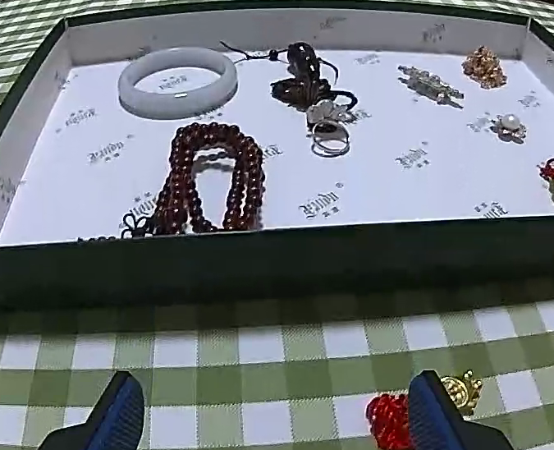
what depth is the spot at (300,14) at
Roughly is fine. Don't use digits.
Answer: Thirty-one centimetres
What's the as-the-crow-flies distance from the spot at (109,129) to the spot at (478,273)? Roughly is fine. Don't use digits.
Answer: Twenty centimetres
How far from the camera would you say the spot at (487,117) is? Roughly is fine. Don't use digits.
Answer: Twenty-eight centimetres
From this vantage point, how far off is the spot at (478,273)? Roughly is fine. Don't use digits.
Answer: Eighteen centimetres
